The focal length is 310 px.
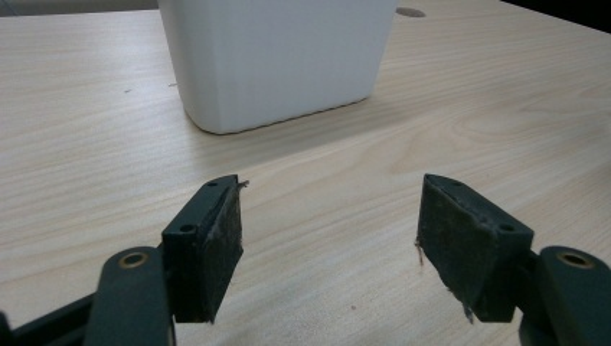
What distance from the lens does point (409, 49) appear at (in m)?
0.35

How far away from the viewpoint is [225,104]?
0.18 meters

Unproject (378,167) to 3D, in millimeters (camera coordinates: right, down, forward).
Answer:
(44, -3, 191)

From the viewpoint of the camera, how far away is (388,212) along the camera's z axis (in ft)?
0.54

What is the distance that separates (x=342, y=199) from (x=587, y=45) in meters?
0.48

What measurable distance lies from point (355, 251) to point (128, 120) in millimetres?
169

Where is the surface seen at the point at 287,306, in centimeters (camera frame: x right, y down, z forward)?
(-0.7, 5.3, 12.4)

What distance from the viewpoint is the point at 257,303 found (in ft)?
0.41

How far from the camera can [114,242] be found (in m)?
0.14

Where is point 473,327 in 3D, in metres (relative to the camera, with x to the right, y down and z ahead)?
(0.067, 0.062, 0.124)

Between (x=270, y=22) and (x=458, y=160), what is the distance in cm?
14.4

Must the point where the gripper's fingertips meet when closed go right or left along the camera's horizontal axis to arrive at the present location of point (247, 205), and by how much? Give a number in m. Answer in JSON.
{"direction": "left", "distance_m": 0.040}

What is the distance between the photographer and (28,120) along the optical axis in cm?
19.7

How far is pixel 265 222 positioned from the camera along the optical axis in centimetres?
15.4

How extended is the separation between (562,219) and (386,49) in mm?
242

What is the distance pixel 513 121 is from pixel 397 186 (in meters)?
0.14

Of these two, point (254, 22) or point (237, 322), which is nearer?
point (237, 322)

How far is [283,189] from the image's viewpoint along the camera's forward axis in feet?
0.56

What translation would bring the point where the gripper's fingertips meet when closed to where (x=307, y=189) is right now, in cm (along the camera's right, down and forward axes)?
(-0.8, 0.2, 6.0)

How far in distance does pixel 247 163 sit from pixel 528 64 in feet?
1.15

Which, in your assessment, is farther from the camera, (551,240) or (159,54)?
(159,54)

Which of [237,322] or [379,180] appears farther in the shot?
[379,180]

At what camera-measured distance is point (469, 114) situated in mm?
251

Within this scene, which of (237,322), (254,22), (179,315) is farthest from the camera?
(254,22)

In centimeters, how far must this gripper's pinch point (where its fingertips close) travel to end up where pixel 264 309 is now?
5.3

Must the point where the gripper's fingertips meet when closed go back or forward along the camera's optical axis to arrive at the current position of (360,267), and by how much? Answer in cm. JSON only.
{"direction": "forward", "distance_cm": 2.6}

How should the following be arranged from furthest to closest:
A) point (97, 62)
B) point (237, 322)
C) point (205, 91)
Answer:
point (97, 62) > point (205, 91) > point (237, 322)
